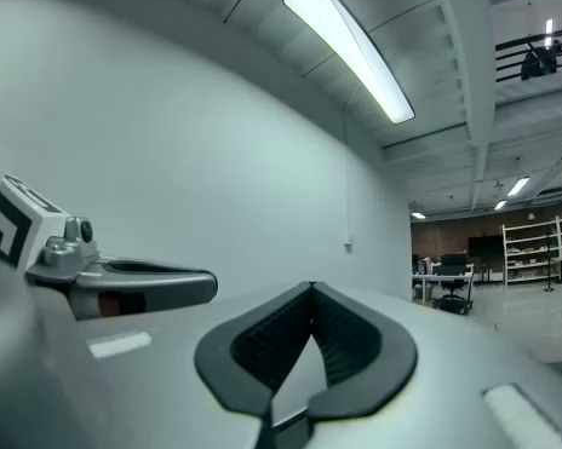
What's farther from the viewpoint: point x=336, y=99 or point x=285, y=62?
Point x=336, y=99
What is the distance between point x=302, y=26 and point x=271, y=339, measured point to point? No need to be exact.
1595mm
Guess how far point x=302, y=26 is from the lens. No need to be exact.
816mm
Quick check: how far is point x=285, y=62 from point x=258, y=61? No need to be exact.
284mm
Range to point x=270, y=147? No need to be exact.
1037mm
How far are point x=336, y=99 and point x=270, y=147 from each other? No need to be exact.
1017mm
